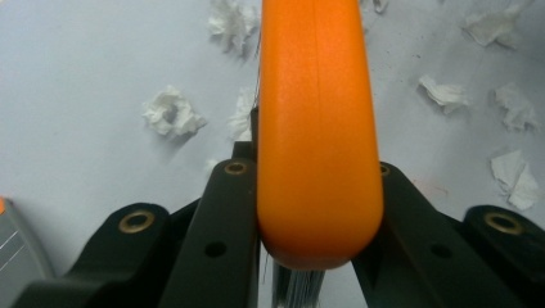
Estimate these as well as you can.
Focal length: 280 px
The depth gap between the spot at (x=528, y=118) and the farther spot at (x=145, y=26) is 1.4 inches.
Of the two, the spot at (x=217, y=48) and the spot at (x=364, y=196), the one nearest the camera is the spot at (x=364, y=196).
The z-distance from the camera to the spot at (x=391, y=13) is 9.8 inches.
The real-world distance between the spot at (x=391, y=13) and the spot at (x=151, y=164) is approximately 9.4 inches.
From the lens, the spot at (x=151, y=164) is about 7.7 inches away.
